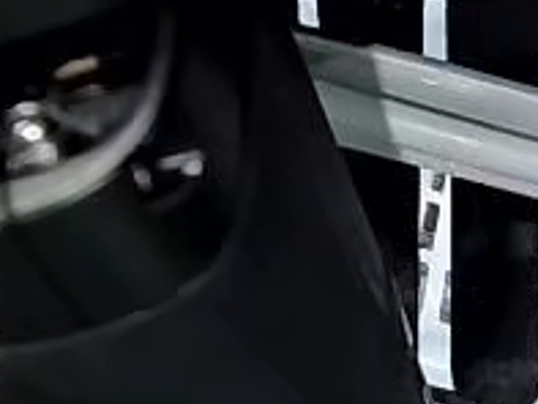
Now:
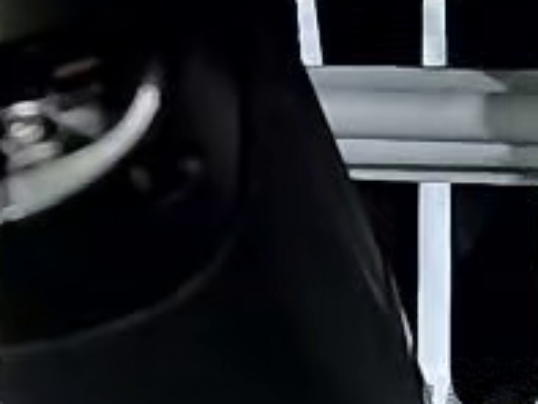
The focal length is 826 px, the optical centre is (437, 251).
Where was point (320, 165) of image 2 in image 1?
on the gripper
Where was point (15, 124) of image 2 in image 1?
on the gripper
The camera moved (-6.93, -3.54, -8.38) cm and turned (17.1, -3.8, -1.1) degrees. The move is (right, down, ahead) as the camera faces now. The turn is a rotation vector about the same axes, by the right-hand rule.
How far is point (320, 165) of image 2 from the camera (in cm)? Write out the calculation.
Match in image 1: it moves with the camera, so can't triangulate
Depth ≈ 6.7 cm
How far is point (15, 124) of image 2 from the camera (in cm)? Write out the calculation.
Match in image 1: it moves with the camera, so can't triangulate
Depth ≈ 5.2 cm
